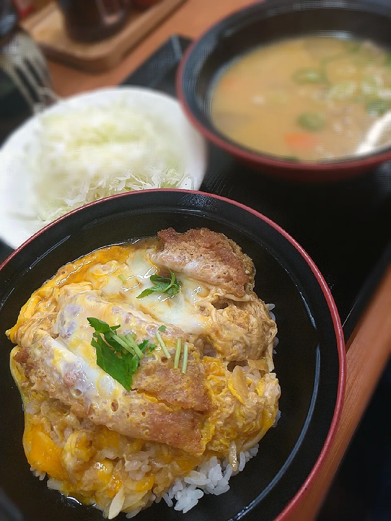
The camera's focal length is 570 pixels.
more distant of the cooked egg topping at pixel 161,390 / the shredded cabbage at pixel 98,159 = The shredded cabbage
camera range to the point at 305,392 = 25.4cm
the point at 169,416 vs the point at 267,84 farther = The point at 267,84
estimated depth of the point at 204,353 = 25.5cm
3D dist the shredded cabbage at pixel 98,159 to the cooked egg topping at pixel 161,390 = 20.5cm
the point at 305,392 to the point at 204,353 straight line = 4.8cm
